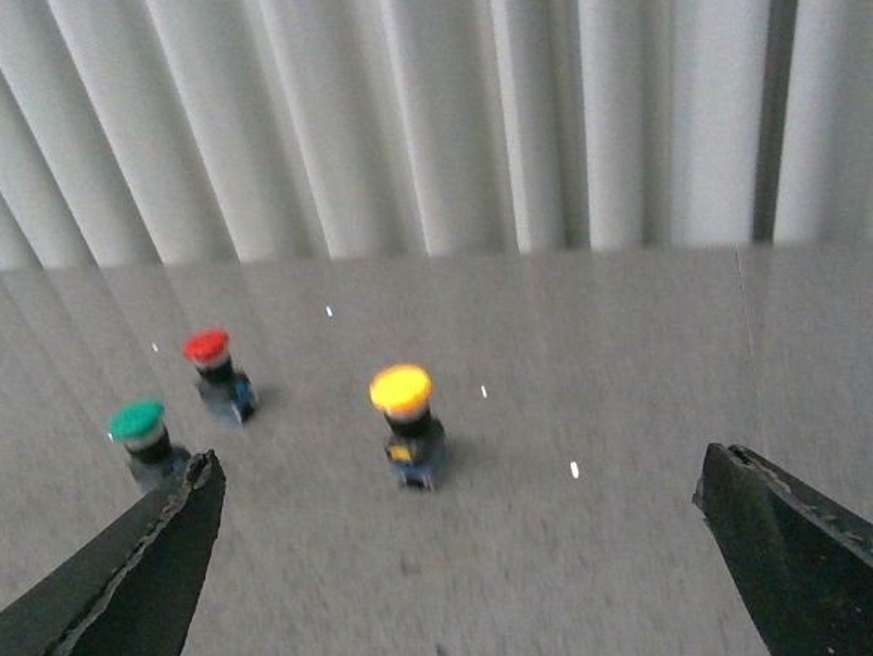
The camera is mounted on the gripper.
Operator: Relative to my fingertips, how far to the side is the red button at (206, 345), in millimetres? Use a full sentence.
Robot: The lateral move that lines the hand up with the red button at (206, 345) is 161 millimetres left.
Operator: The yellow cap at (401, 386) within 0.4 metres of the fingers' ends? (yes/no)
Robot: Yes
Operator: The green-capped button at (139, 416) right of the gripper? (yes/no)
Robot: No
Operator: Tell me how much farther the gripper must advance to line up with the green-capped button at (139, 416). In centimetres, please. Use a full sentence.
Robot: The approach-axis offset between the TCP and the green-capped button at (139, 416) is 24.1 centimetres.
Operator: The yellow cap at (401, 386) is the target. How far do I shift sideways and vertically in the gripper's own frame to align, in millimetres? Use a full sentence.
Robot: To center the yellow cap at (401, 386) on the tool axis, the gripper moves 6 millimetres left and 140 millimetres down.
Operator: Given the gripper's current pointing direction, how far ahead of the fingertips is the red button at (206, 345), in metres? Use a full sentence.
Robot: The gripper's remaining advance to be level with the red button at (206, 345) is 0.327 metres.
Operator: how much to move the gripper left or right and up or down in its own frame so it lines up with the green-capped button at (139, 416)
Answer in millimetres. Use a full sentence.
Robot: The in-plane displacement from the gripper axis to the green-capped button at (139, 416) amounts to 183 millimetres left and 179 millimetres down.
